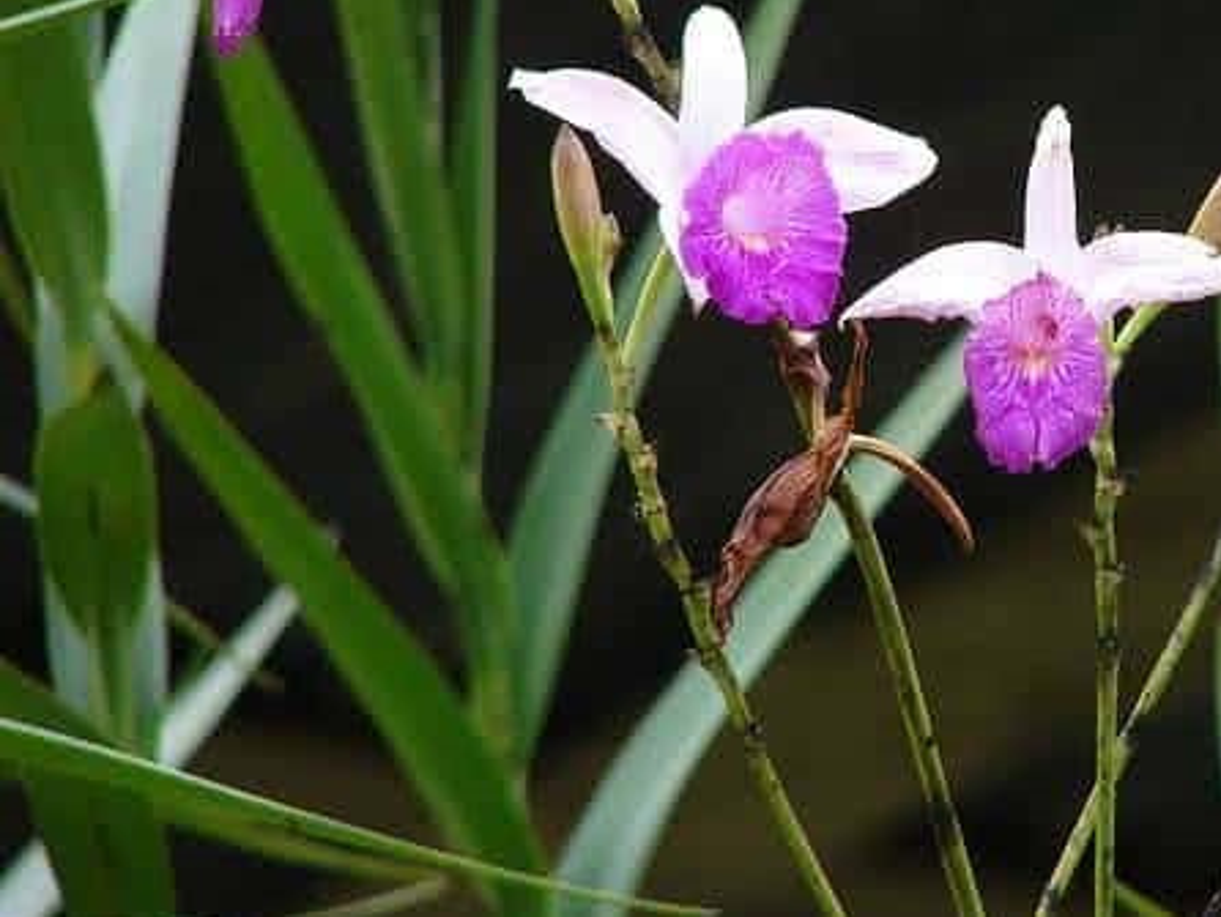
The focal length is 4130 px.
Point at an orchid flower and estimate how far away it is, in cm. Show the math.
Location: (743, 176)
Endpoints: (518, 72), (841, 236)
Apparent span = sqrt((841 - 518)^2 + (236 - 72)^2) = 362 px
True span: about 5.8 cm
Depth = focal length * true span / apparent span = 4130 * 5.8 / 362 = 66.2 cm
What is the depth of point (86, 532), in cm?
92.6
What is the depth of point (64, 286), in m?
0.989
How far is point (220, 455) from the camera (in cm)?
92.5
